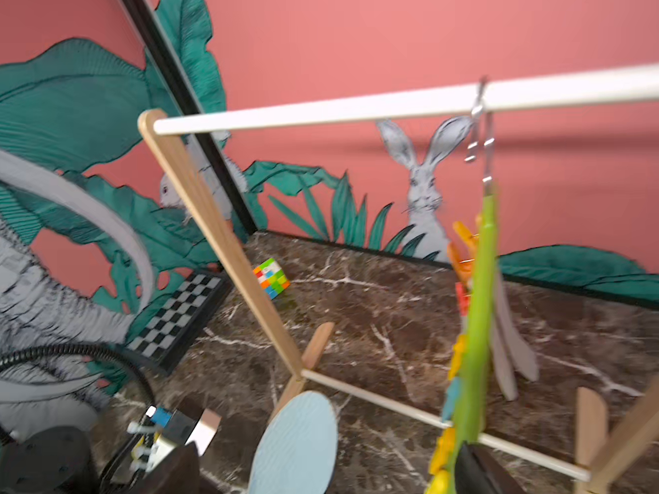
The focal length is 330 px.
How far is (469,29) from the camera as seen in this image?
466 mm

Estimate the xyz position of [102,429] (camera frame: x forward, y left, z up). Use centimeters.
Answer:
(64.1, 45.9, -34.3)

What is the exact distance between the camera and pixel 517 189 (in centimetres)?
56.4

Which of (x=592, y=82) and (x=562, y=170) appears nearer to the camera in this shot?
(x=592, y=82)

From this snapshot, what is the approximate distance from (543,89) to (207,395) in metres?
0.668

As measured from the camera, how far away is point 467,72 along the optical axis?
499 mm

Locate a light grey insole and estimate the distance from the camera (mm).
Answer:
[294, 470], 335 mm

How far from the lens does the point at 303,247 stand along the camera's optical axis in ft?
2.838

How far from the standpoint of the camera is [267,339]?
0.686 m

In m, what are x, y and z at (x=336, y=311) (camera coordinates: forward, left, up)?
(0.692, -0.015, -0.127)

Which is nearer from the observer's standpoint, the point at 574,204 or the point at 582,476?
the point at 582,476

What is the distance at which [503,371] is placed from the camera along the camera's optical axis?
0.412 m

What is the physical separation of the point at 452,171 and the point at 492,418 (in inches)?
14.91

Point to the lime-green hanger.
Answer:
[477,324]

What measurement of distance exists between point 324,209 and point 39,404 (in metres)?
0.696

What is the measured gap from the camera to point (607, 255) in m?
0.556

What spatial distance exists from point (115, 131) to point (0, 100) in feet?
0.573

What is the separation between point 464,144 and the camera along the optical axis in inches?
22.22

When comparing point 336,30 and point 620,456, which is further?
point 336,30
